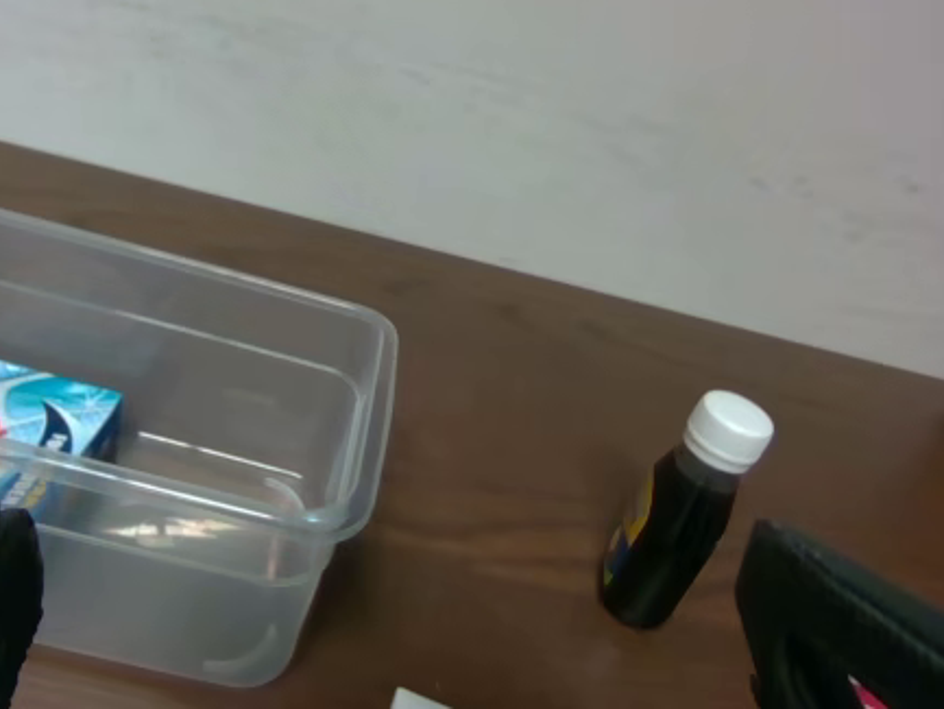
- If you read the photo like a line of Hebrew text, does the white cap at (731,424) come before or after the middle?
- Before
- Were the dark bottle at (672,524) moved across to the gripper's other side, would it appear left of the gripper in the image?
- Yes
